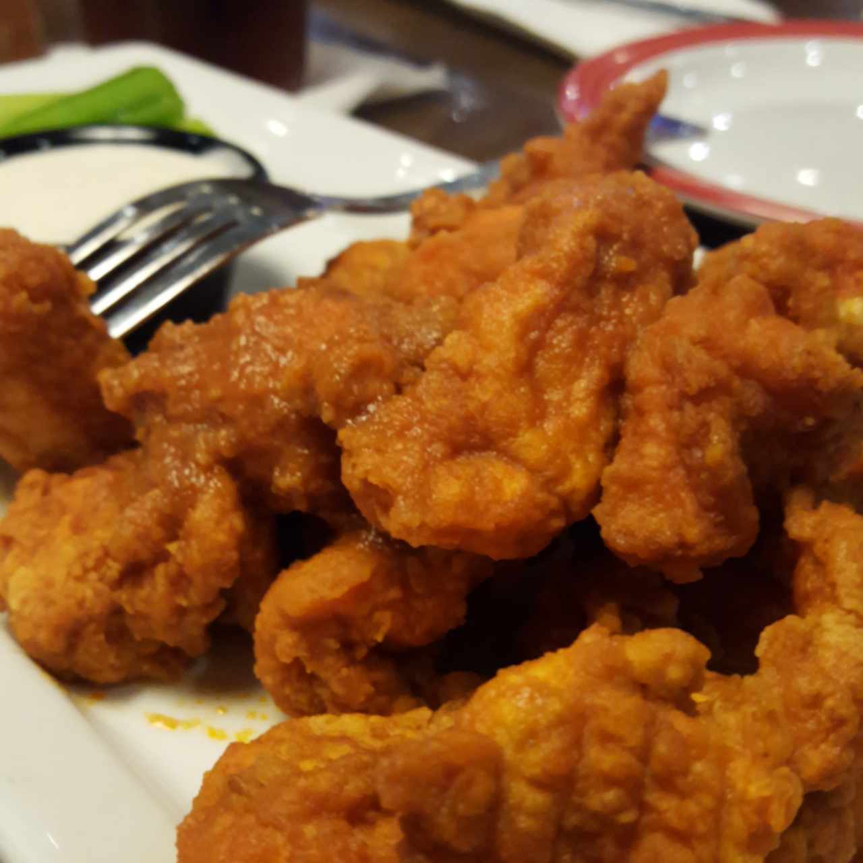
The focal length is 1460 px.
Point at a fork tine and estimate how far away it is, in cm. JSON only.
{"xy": [189, 273], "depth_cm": 35.0}
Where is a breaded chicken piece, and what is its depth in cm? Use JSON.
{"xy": [526, 378], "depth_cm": 27.0}
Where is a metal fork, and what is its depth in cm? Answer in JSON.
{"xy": [221, 232], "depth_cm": 36.0}
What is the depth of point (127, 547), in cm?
28.4
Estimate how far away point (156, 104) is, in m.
0.45
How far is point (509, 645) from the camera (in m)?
0.29
